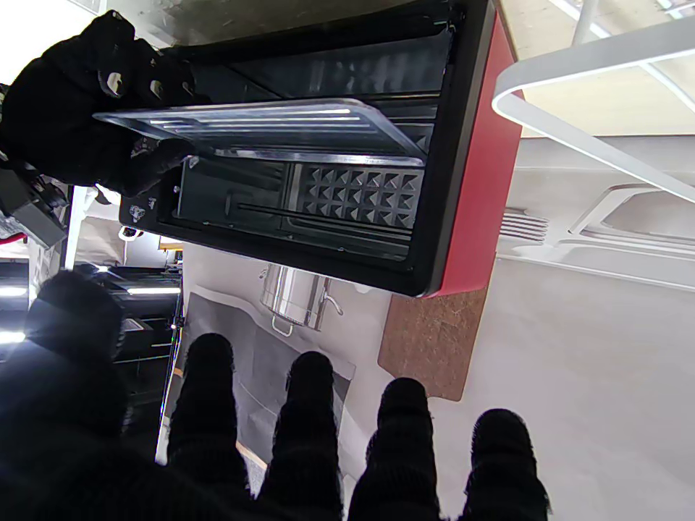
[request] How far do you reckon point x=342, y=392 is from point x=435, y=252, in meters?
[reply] 0.534m
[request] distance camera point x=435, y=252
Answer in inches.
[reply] 8.9in
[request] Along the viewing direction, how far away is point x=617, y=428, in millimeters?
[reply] 479mm
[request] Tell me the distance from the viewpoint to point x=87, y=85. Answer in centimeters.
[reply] 26.3cm
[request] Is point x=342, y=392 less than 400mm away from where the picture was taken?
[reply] no
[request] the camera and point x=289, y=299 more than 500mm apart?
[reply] yes
